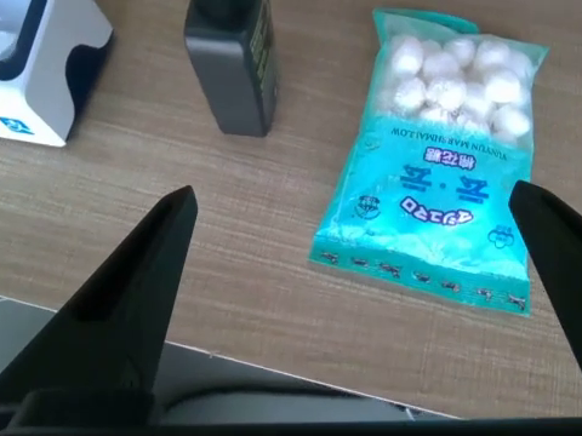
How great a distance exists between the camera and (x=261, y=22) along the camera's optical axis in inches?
8.96

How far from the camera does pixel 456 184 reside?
0.25m

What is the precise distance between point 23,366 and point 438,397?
0.24 metres

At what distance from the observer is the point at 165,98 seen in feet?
1.05

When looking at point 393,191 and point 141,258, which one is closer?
point 141,258

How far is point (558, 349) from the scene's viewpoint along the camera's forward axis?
25.0cm

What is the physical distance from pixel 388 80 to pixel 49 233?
0.870 ft

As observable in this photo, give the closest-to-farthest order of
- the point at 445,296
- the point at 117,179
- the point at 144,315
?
the point at 144,315 → the point at 445,296 → the point at 117,179

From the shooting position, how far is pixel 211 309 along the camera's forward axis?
0.27 metres

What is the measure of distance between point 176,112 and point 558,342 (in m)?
0.32

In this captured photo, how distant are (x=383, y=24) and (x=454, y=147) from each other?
0.376 feet

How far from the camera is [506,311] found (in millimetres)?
259

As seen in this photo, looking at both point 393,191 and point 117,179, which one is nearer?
point 393,191

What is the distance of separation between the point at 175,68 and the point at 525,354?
1.105 feet

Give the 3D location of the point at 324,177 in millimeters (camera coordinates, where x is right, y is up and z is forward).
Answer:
(26, 30, 295)

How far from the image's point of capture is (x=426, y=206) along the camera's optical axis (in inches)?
9.98

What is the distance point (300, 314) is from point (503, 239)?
5.61 inches

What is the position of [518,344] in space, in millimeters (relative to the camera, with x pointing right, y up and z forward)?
(152, -85, 253)

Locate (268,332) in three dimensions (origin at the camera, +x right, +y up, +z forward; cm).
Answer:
(-1.4, -7.6, 26.4)

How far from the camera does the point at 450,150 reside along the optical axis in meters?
0.25

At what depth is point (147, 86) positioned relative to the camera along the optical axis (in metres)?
0.32

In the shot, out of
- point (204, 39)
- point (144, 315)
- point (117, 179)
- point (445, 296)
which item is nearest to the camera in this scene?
point (144, 315)

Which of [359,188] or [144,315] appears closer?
[144,315]
